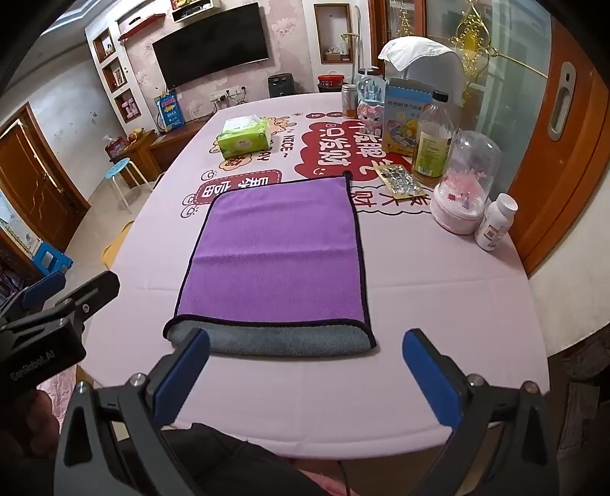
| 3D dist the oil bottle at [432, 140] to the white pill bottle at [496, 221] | 7.4 inches |
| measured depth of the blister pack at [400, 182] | 17.0 inches |
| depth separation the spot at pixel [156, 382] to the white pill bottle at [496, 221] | 8.5 inches |
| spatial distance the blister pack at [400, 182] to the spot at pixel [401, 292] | 9.5 inches |
